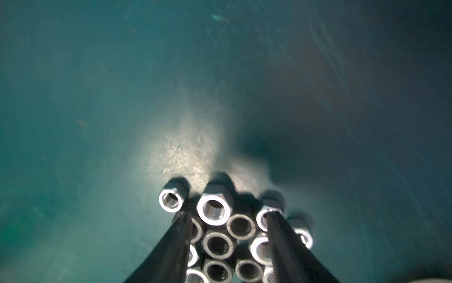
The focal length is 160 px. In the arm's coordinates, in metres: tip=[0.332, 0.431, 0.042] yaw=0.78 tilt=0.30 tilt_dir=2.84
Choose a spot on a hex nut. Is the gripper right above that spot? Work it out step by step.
Hex nut: at (215, 203)
Going straight down, the gripper lands at: (229, 211)
Error right in the image ≈ -0.011 m
Error up in the image ≈ 0.001 m
Image right, in the arm's axes = (cos(yaw), sin(yaw)) = (cos(0.78), sin(0.78)) = (0.711, 0.703)
Image up, in the arm's axes = (-sin(yaw), cos(yaw)) = (-0.703, 0.711)
Move = error right · image right + error up · image up = -0.011 · (0.711, 0.703) + 0.001 · (-0.703, 0.711) = (-0.009, -0.007) m
New position = tip + move = (0.332, 0.431) + (-0.009, -0.007) = (0.323, 0.424) m
Length of the move = √((-0.009)² + (-0.007)²) = 0.011 m
Lined up (within 0.02 m)? 0.011 < 0.02, so yes
